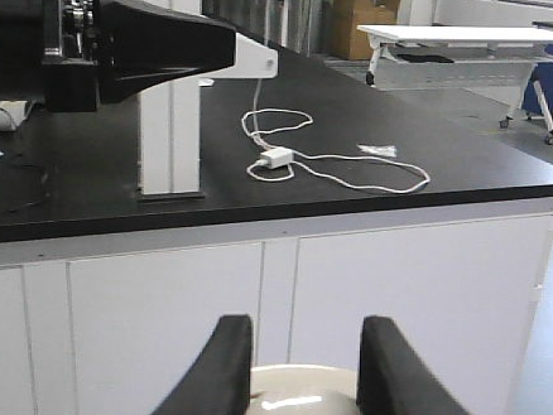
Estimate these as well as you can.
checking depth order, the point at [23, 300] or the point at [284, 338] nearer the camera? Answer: The point at [23, 300]
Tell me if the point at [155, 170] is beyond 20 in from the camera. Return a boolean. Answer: True
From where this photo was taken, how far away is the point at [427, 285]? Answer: Approximately 43.0 in
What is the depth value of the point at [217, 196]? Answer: Approximately 37.9 in
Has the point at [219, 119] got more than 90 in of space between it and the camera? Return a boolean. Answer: False
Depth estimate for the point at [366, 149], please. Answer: Approximately 48.2 in
